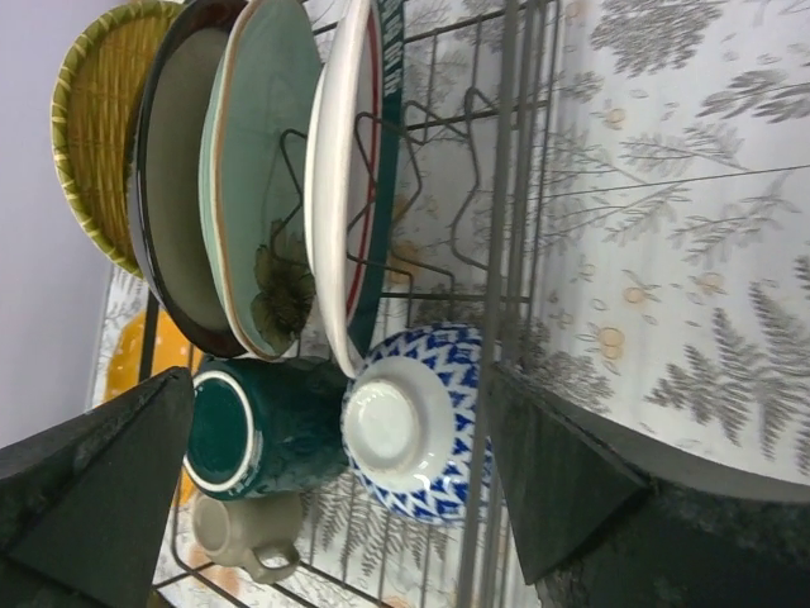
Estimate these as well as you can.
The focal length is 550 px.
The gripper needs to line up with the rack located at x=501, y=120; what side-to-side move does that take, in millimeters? From here, 100 millimeters to the right.
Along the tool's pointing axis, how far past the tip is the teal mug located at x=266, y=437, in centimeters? About 5.6 centimeters, forward only.
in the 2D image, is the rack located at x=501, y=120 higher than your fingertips Yes.
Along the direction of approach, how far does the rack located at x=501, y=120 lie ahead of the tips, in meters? Around 0.223 meters forward.
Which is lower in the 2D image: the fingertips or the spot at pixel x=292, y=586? The spot at pixel x=292, y=586 is lower in the 2D image.
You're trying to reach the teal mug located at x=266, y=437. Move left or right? The answer is left.
